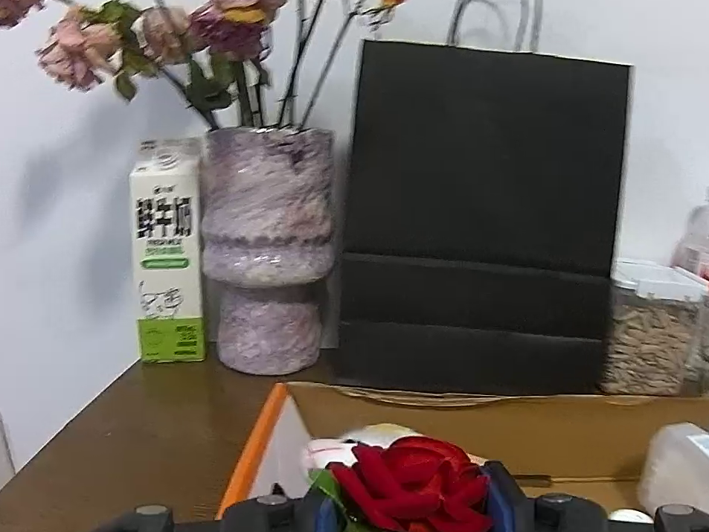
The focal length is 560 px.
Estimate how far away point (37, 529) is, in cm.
28.6
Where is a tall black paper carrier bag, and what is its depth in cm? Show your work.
Location: (484, 187)
Edges: (345, 209), (615, 234)
Span in pixels = √((615 - 345)² + (234 - 209)²) = 271 px
Physical span ≈ 25.1 cm
Depth = focal length × physical span / span in pixels = 560 × 25.1 / 271 = 51.9 cm
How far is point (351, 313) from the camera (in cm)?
52.2
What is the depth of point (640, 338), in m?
0.531
